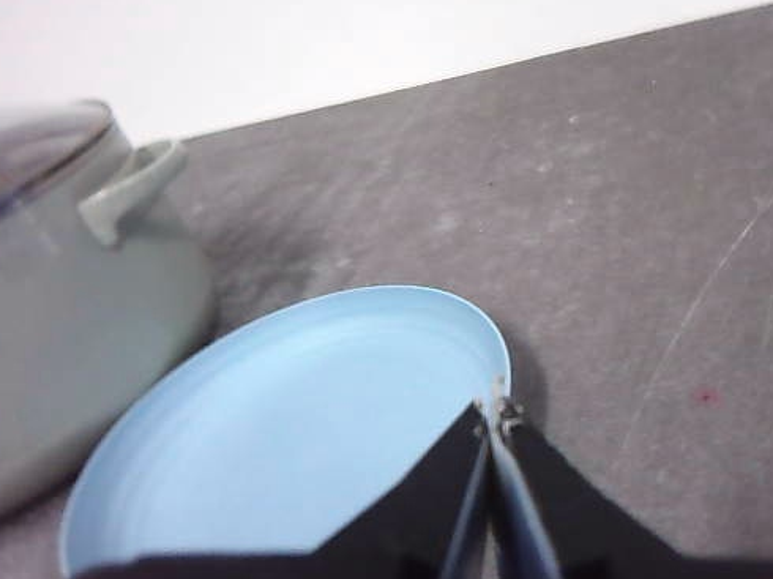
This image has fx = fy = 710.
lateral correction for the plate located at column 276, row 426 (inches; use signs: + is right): -4.0
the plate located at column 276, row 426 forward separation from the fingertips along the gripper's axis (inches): 7.0
